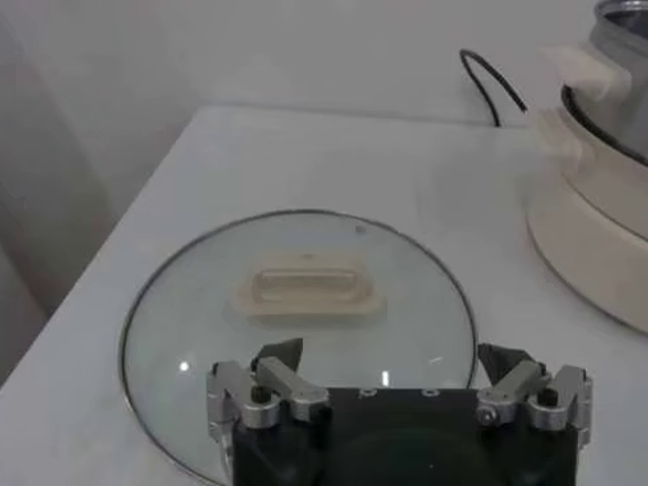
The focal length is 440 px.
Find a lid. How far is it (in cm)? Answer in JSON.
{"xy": [315, 275], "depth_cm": 32.7}
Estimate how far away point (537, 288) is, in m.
0.422
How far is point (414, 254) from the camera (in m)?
0.435
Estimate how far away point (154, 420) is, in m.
0.289
